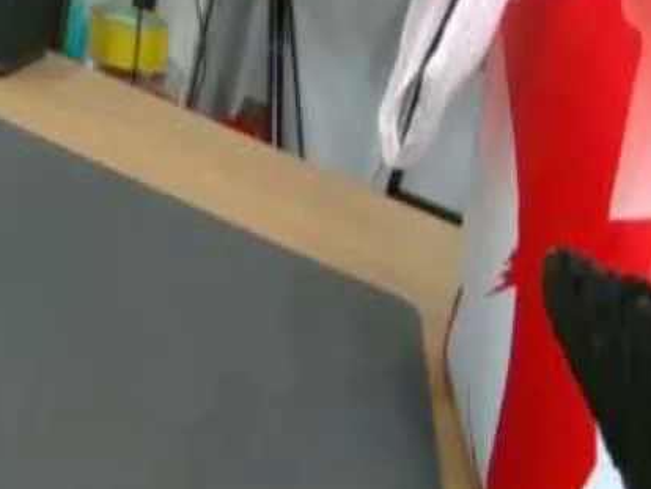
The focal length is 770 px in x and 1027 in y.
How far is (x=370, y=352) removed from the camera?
0.550 meters

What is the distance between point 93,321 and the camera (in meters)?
0.437

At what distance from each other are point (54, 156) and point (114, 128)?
11.3cm

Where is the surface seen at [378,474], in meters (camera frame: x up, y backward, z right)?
(-0.098, -0.444, 0.027)

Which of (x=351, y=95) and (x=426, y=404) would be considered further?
(x=351, y=95)

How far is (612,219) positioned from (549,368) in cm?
5.6

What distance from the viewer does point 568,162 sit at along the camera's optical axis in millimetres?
334

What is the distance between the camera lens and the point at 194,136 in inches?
29.46

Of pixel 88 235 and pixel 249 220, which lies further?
pixel 249 220

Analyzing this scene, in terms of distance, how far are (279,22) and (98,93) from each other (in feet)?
7.371

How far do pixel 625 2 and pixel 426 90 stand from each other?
84 mm

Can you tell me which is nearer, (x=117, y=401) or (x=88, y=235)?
(x=117, y=401)

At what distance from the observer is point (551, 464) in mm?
340

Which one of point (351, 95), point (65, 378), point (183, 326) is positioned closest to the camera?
point (65, 378)

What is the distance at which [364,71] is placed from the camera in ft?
10.137

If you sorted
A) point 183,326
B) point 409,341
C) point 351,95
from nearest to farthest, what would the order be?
1. point 183,326
2. point 409,341
3. point 351,95

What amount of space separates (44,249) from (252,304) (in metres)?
0.145

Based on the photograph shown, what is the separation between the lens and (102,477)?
347 millimetres

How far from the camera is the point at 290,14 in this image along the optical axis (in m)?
3.003

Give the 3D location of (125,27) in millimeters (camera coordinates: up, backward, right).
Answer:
(252, -1151, -310)

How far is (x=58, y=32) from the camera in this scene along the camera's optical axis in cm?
94.2

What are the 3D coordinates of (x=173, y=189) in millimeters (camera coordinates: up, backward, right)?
(35, -631, -128)

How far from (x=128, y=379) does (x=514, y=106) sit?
222 millimetres
